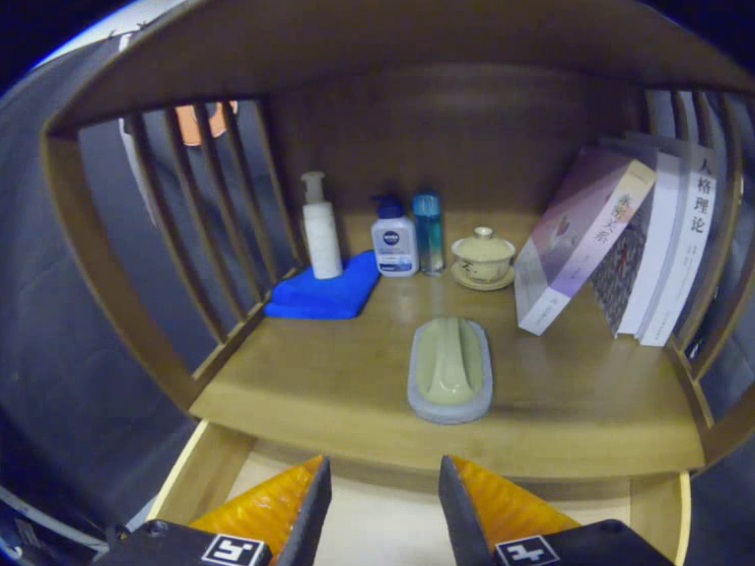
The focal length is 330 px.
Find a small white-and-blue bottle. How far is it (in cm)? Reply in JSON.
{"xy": [393, 238], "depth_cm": 43.1}
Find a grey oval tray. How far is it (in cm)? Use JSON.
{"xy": [450, 368], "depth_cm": 25.6}
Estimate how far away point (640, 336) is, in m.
0.29
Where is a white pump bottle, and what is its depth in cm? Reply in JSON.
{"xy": [320, 226], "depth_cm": 43.3}
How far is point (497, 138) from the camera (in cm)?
32.6
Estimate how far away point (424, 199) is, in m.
0.38
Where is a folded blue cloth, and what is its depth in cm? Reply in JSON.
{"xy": [323, 292], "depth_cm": 42.2}
